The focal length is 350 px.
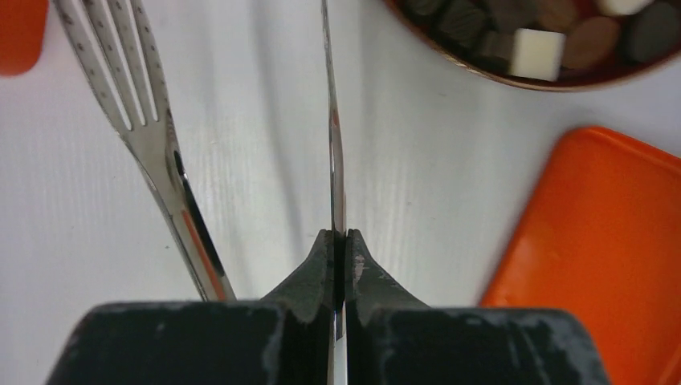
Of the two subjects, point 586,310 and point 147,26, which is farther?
point 586,310

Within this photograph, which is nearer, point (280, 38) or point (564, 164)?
point (280, 38)

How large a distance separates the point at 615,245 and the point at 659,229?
1.43 inches

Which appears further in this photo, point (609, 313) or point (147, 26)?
point (609, 313)

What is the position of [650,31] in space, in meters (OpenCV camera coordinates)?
(0.184, -0.098, 0.208)

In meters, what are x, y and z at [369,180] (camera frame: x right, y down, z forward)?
(0.016, -0.008, 0.229)

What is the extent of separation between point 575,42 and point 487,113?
0.203 feet

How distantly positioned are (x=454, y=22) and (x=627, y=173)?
168 mm

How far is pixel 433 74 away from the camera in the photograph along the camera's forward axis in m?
0.220

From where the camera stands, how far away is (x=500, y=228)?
0.245 metres

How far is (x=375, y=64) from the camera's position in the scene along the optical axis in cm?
21.5

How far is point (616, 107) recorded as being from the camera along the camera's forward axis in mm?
237

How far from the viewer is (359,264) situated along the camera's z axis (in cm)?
10.2

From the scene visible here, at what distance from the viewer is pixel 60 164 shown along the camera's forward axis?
0.206m

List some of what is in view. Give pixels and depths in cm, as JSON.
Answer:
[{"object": "flat orange lid", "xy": [610, 241], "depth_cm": 25.2}]

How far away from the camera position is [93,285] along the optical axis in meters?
0.222

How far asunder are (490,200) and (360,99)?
0.372 feet

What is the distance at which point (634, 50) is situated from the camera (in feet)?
0.689
